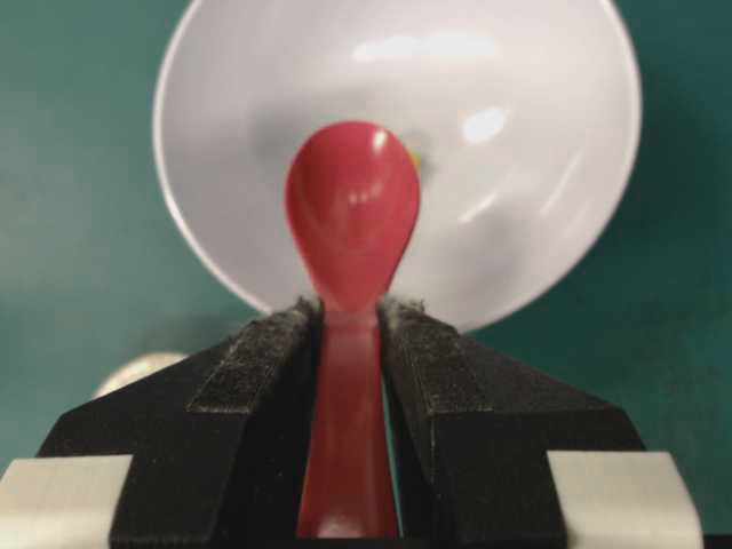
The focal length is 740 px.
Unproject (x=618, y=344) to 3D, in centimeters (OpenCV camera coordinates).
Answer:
(9.6, 2.3, 27.9)

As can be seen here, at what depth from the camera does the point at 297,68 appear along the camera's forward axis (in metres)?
0.287

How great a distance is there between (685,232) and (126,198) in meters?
0.227

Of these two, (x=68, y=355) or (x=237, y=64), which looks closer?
(x=237, y=64)

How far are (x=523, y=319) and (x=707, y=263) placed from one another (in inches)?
2.82

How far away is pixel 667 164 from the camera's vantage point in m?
0.289

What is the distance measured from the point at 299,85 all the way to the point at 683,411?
0.189 m

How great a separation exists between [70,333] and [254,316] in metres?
0.079

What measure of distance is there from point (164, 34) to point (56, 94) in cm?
5.5

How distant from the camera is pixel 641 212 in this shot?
0.941ft

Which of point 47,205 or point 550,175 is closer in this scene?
point 550,175

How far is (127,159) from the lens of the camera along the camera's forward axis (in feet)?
1.051

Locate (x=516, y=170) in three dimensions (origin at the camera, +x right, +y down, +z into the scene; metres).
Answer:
(0.057, -0.042, 0.272)

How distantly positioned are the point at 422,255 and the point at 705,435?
0.397ft

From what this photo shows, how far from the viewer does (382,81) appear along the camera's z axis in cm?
29.3

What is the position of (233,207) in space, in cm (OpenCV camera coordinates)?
(-4.5, -2.7, 26.0)

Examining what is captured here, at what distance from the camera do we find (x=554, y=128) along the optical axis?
0.860 feet

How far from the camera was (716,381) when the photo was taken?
272 millimetres

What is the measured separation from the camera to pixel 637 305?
28.0 centimetres

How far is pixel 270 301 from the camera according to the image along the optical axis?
0.759 ft
